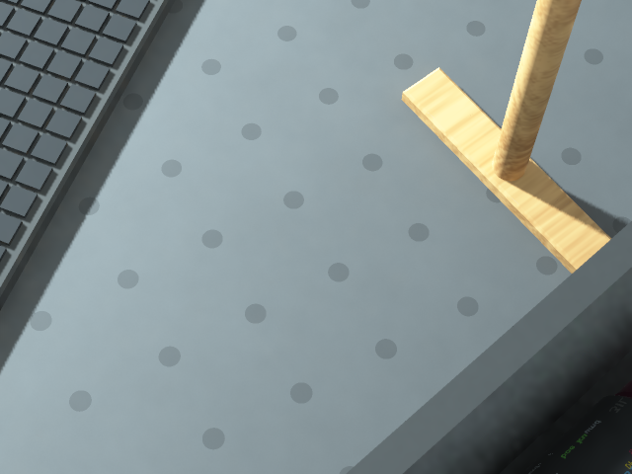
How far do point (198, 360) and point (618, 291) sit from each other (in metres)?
0.273

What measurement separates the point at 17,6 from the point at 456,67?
28.0 centimetres

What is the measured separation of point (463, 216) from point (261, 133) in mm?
134

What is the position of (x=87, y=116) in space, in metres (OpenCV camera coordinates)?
(-0.138, -0.073, 0.753)

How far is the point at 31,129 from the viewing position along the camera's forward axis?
74.4cm

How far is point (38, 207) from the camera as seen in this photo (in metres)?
0.724

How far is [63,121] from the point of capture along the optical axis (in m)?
0.747

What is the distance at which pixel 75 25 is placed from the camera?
78.2cm

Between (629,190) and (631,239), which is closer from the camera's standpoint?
(631,239)

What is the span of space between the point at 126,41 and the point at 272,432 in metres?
0.265

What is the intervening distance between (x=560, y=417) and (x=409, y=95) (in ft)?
0.713

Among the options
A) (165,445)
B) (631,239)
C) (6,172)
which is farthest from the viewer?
(6,172)

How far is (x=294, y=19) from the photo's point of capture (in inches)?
31.69

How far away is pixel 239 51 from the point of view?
79.3 cm

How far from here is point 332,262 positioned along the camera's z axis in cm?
72.6

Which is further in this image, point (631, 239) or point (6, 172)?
point (6, 172)

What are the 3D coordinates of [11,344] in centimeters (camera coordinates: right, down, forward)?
(-17.1, 6.0, 70.0)

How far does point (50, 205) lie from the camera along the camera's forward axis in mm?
727

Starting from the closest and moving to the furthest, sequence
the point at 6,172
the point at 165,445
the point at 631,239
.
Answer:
the point at 631,239, the point at 165,445, the point at 6,172

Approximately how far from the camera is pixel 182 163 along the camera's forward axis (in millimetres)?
755

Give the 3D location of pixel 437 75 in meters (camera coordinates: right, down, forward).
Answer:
(0.075, -0.100, 0.772)

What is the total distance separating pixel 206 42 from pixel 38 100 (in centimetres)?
11.4

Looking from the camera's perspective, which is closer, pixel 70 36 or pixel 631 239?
pixel 631 239
